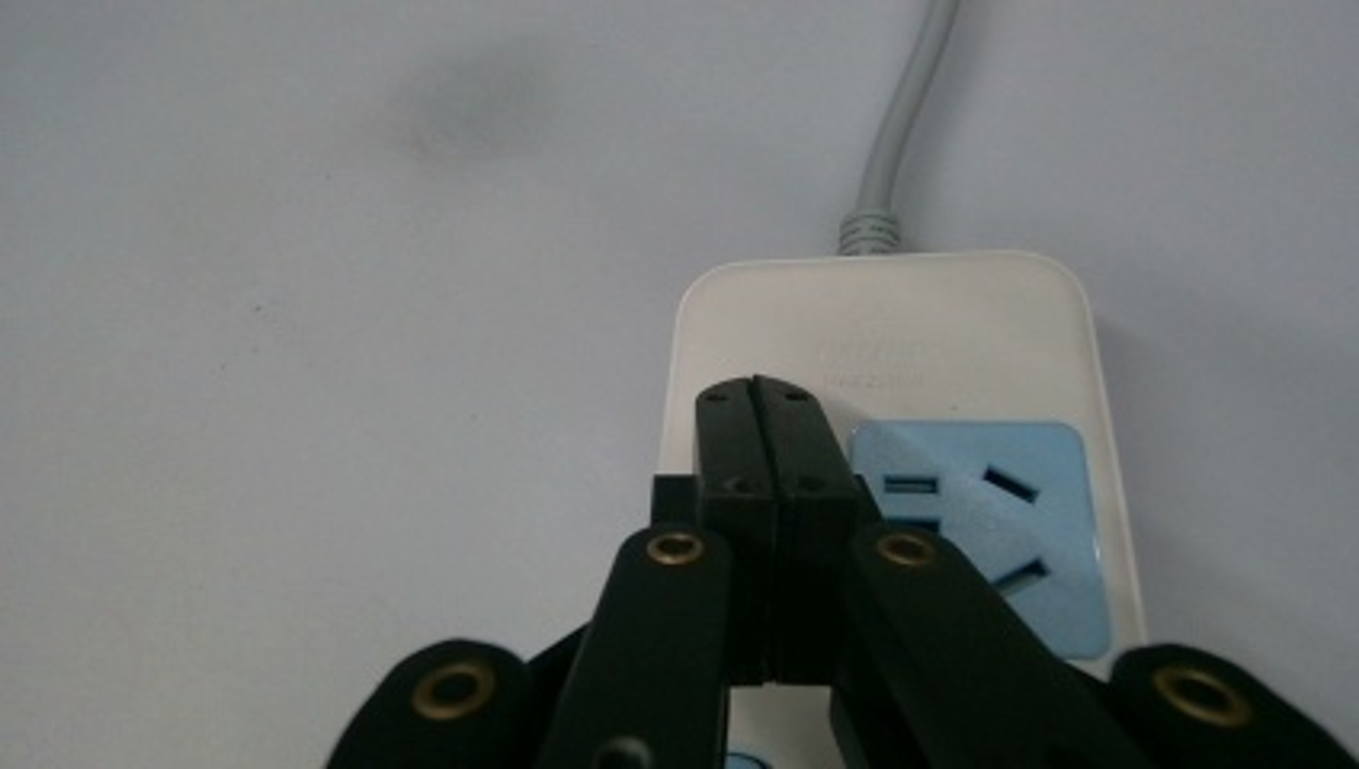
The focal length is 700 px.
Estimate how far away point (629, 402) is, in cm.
15.3
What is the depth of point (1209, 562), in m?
0.116
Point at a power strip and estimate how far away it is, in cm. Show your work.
Position in the image: (937, 344)
Endpoints: (689, 288), (1119, 488)
Span in pixels = √((1119 − 689)² + (488 − 288)²) = 474 px
Physical span ≈ 7.6 cm
Depth = focal length × physical span / span in pixels = 700 × 7.6 / 474 = 11.2 cm
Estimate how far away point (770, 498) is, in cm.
7.4
